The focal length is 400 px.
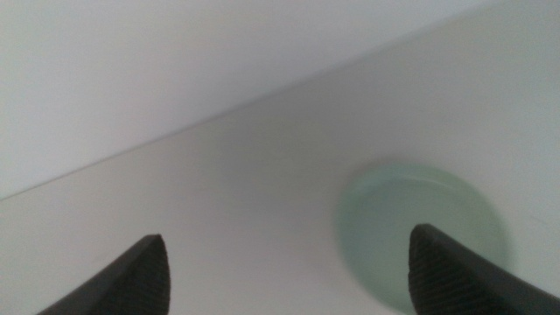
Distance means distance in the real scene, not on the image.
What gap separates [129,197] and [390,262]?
35.0 cm

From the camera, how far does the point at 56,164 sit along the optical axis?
0.560m

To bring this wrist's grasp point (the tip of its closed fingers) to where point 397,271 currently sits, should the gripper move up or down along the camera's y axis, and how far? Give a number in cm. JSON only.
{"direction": "down", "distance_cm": 9.6}

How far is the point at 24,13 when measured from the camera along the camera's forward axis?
1.328 ft

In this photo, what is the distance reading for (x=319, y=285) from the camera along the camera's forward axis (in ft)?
1.458

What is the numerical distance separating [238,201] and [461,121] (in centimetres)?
35.0

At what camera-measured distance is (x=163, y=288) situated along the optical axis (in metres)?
0.111

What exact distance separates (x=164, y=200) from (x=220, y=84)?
0.603 feet

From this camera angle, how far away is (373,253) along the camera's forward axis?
46.0cm

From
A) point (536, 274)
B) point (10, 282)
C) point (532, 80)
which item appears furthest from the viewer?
point (532, 80)

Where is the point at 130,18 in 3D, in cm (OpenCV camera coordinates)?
(-17.1, -16.0, 45.7)

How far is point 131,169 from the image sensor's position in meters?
0.576

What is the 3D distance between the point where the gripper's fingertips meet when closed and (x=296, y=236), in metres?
0.373

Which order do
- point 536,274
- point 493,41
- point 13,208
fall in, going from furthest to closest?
point 493,41
point 13,208
point 536,274

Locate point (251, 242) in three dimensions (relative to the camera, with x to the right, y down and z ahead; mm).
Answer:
(-34, 105, 487)

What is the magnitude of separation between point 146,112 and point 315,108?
0.253m

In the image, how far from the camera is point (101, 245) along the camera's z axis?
1.651 feet

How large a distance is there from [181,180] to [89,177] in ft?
0.450

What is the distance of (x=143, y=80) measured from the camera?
0.521m

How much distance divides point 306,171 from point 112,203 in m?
0.269

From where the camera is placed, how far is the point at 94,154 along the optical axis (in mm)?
574

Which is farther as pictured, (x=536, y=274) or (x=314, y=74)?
(x=314, y=74)

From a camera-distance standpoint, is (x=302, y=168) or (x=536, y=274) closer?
(x=536, y=274)

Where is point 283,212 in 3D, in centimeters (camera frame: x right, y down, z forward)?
(0.6, 7.1, 51.2)

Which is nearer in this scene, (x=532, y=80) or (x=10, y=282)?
(x=10, y=282)

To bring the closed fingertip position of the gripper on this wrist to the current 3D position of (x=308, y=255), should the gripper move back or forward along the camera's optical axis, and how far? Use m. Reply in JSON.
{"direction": "forward", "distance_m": 0.350}

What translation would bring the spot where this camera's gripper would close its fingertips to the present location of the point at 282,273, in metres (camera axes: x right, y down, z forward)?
(-0.001, 0.103, 0.339)
